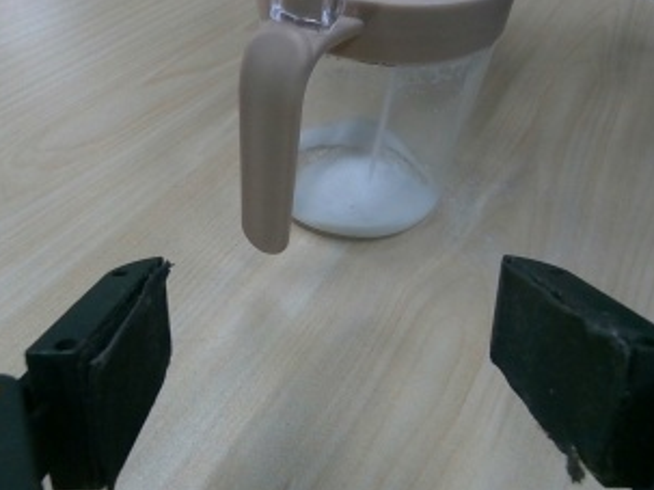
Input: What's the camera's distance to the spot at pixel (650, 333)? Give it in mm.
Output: The depth is 71 millimeters.
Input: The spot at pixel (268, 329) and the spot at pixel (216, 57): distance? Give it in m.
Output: 0.192 meters
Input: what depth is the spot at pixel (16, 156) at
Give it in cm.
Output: Looks like 20.7 centimeters.
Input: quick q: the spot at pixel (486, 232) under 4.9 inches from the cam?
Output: Nope.
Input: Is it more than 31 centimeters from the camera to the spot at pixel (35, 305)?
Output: Nope.
